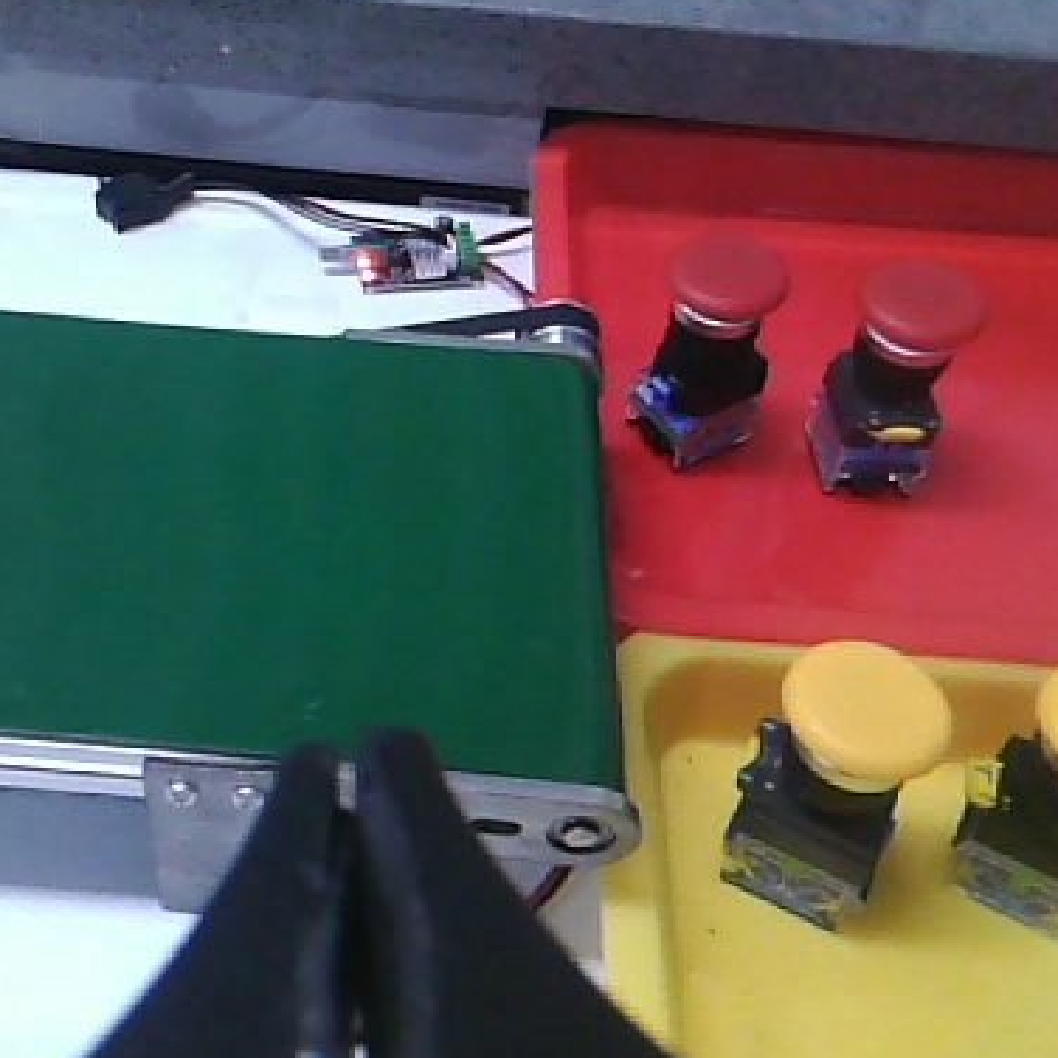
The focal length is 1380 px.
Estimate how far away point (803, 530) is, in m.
0.453
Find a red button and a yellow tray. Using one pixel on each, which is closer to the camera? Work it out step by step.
Red button: pixel (727, 277), depth ≈ 42.6 cm
Yellow tray: pixel (941, 1036), depth ≈ 34.4 cm
Compare the depths: 34.4 < 42.6
Closer to the camera: yellow tray
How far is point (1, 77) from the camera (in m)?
0.571
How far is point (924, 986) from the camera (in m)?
0.353
